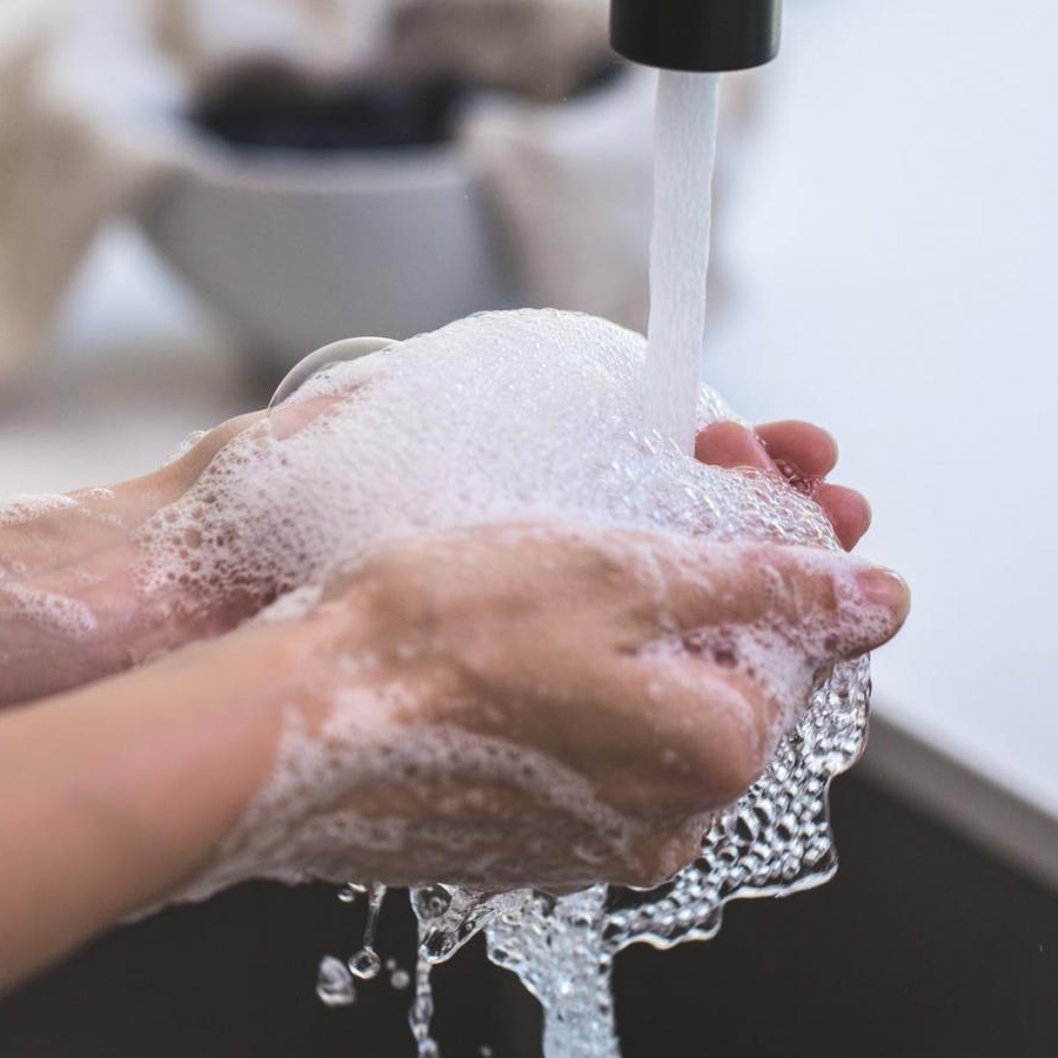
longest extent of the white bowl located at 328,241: 14.5 cm
